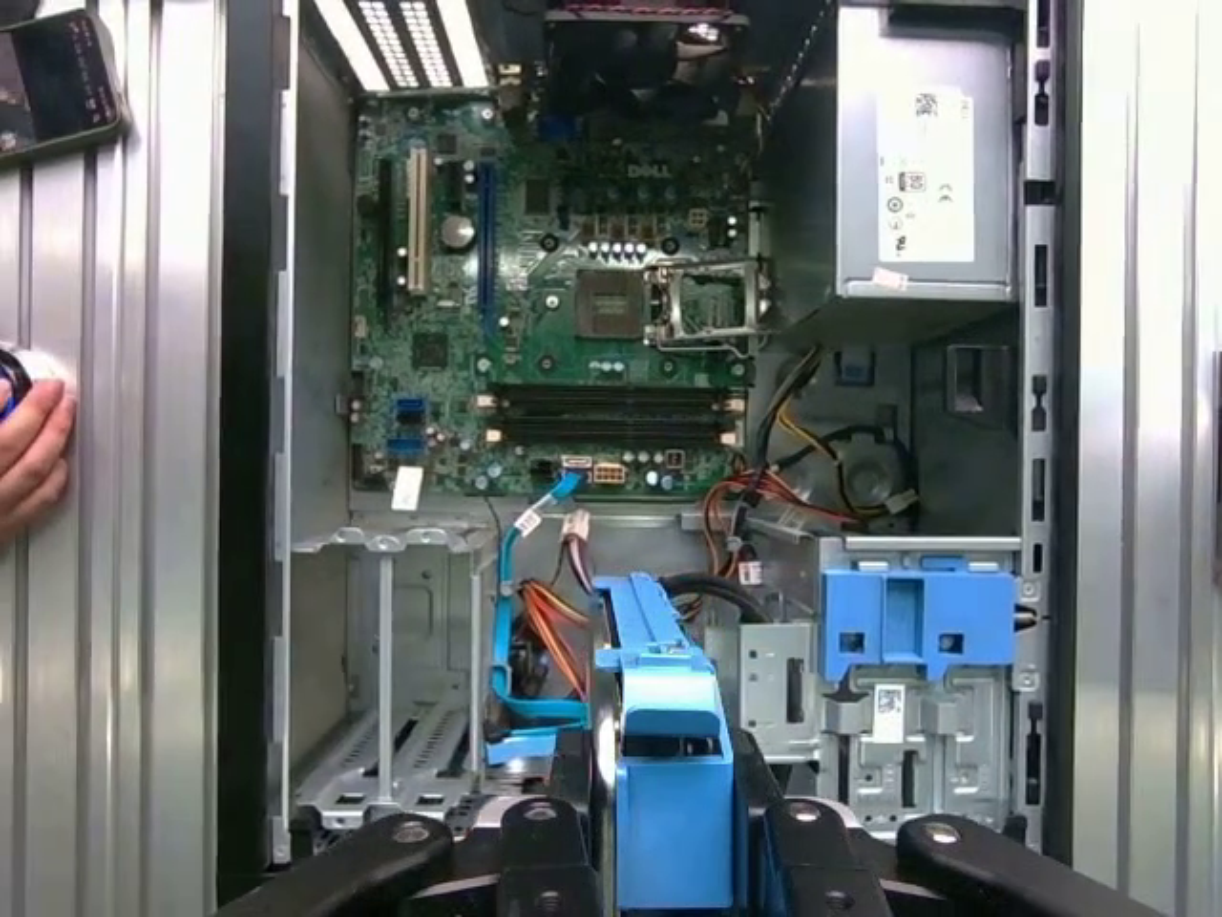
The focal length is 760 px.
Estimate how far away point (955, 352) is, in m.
0.329
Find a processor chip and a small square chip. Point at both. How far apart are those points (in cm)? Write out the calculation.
Processor chip: at (608, 295), depth ≈ 46.3 cm
Small square chip: at (430, 344), depth ≈ 45.9 cm
Gap in the image plane ≈ 11.2 cm
Depth gap = 46.3 - 45.9 = 0.4 cm
Total distance = √(gap in the image plane² + depth gap²) = √(11.2² + 0.4²) = 11.2 cm
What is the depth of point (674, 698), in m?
0.140
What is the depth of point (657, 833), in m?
0.131
